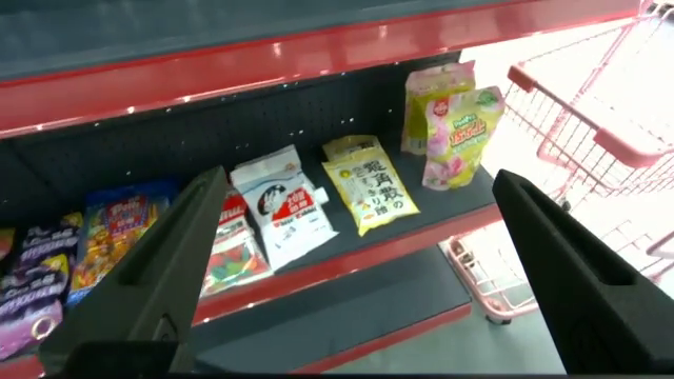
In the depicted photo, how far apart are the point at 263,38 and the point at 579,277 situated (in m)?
0.292

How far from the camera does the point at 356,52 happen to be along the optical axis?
322mm

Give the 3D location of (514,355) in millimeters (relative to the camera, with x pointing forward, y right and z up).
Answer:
(973, 514, -451)

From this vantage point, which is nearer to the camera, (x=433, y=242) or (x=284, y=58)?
(x=284, y=58)

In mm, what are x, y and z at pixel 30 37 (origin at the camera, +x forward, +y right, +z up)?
(305, -266, 140)

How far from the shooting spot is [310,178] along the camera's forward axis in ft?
2.408

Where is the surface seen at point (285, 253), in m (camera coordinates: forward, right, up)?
(0.607, -0.083, -0.100)

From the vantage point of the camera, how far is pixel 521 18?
36.2 cm

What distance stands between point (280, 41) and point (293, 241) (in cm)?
38.2

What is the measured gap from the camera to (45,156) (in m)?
0.598

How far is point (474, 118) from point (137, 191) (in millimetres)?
662

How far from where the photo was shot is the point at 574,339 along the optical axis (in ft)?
0.282

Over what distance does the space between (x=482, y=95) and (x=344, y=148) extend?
300mm

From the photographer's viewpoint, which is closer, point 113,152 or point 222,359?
point 113,152

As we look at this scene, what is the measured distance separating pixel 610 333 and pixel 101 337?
10.4 cm

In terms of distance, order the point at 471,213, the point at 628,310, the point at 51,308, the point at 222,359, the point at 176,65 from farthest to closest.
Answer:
1. the point at 222,359
2. the point at 471,213
3. the point at 51,308
4. the point at 176,65
5. the point at 628,310

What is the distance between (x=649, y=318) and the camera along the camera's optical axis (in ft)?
0.234

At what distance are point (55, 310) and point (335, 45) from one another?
0.584 metres

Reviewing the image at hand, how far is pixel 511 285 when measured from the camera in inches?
44.57

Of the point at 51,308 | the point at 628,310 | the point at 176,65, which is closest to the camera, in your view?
the point at 628,310

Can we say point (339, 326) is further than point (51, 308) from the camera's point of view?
Yes

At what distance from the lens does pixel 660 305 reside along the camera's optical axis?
0.244 feet

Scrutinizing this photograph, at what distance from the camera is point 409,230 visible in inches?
26.00
